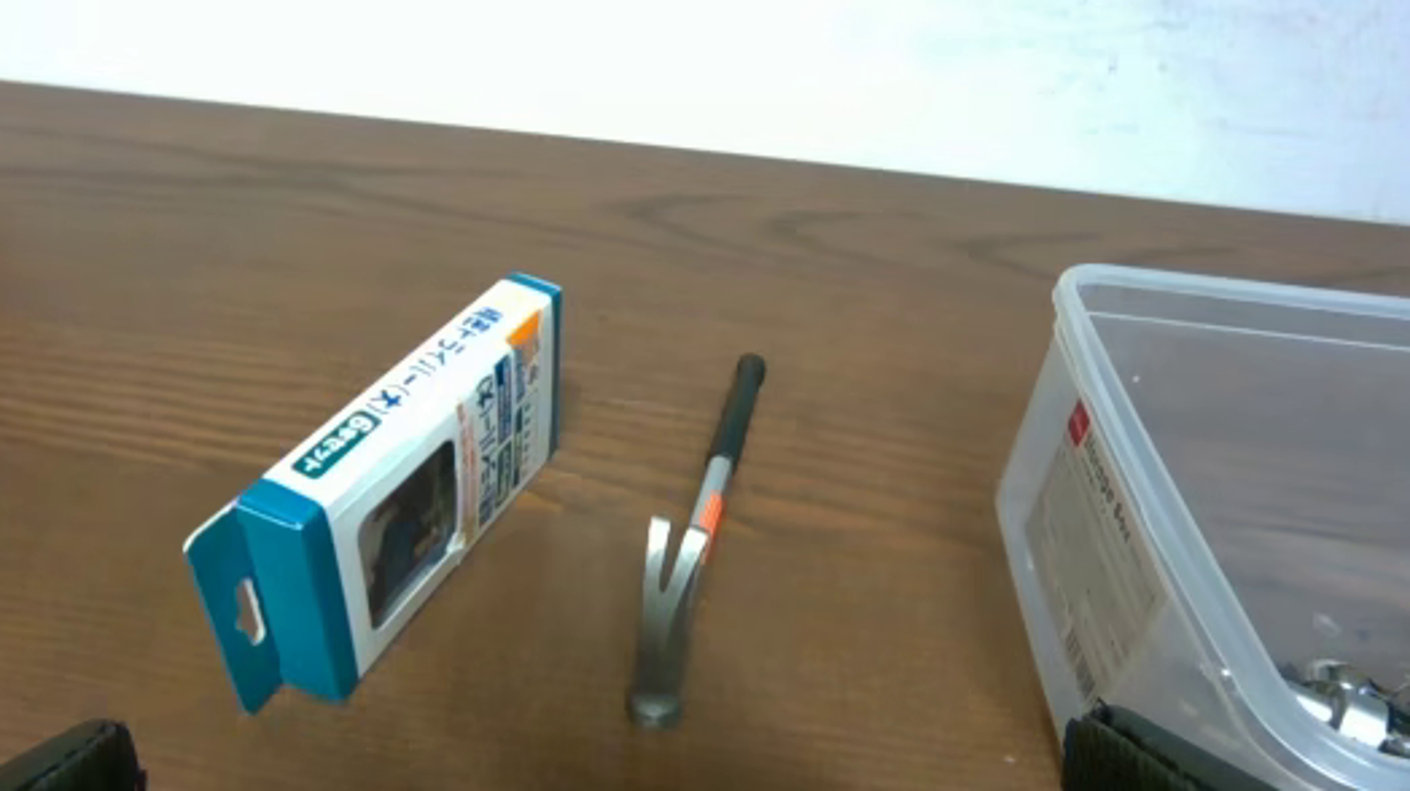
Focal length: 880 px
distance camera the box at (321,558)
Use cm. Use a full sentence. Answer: The camera sees the box at (321,558) at a depth of 22.4 cm.
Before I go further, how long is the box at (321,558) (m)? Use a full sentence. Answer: Measured along its longest side, the box at (321,558) is about 0.145 m.
